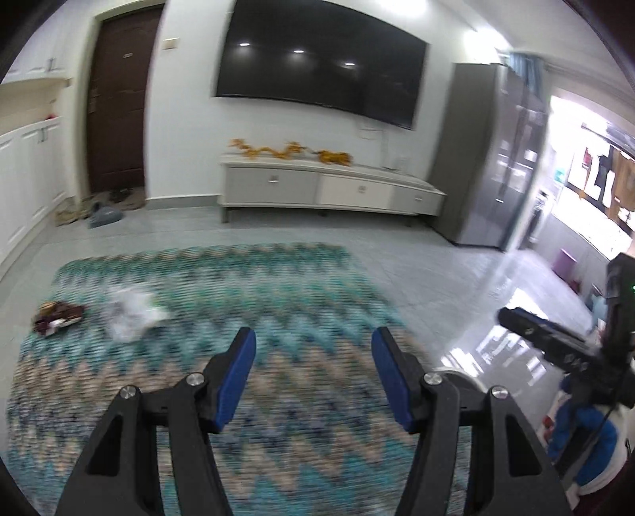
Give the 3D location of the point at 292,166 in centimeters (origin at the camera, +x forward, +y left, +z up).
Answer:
(142.0, 13.4, 62.7)

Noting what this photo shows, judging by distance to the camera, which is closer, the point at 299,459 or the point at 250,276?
the point at 299,459

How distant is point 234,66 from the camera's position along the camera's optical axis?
3.551ft

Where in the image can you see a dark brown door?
[119,103]

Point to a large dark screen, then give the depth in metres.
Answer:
(322,60), 1.210 metres

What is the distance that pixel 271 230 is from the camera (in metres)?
1.51

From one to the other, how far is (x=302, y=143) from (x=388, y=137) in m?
0.74

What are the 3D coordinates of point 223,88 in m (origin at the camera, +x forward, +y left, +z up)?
(1.155, 0.577, 1.135)

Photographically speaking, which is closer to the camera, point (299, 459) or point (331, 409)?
point (299, 459)

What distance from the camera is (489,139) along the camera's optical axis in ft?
4.43

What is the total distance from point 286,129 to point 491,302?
6.023 ft

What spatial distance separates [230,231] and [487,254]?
90.51 inches

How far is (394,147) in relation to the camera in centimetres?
181.9

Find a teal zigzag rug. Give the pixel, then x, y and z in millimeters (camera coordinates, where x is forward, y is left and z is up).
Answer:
(246, 286), at (351, 100, -28)

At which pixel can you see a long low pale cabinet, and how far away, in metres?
(330, 187), 1.586 metres

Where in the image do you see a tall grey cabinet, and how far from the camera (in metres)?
[484,159], 1.441 metres

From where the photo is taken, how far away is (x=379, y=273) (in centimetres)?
133.0

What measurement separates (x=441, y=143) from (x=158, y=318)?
2435mm

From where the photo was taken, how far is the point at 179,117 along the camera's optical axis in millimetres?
1222

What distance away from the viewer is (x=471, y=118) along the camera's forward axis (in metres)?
1.46

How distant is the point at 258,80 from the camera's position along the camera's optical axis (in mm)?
1201

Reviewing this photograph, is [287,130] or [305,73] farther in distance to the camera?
[287,130]
